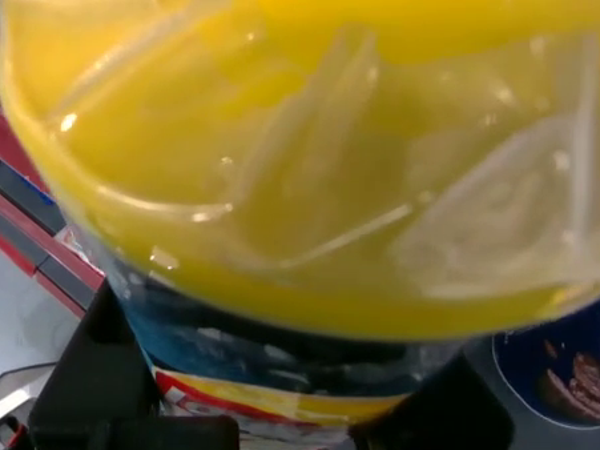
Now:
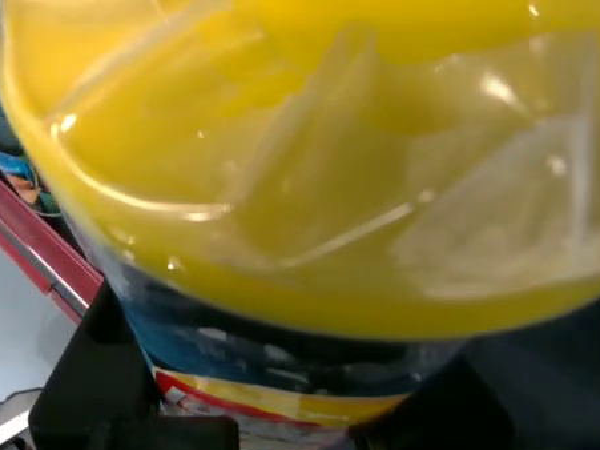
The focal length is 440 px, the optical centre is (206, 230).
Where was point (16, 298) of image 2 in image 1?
[0, 284]
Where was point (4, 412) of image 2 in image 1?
out of view
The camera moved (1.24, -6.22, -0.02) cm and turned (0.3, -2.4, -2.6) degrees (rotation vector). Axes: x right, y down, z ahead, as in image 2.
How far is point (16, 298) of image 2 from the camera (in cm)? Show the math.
Same point in image 1: (0, 284)
Lens distortion: small
With the camera's turn undone = (0, 284) rotated by (-0.3, 2.4, 2.6) degrees = (20, 276)
Shift in y = 276 - 298 = -22 px
Pixels from centre = 276 - 230 = 46 px
Depth = (focal length * move down - pixels from centre * move ahead) / shift = (440 * (-6.22) - 46 * (-0.02)) / (-22) = (-2736.8 - (-0.92)) / (-22) = -2735.88 / (-22) = 124.4 cm
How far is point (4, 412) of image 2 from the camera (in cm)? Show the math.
Same point in image 1: out of view, so can't triangulate
Depth by eye ≈ 93.6 cm
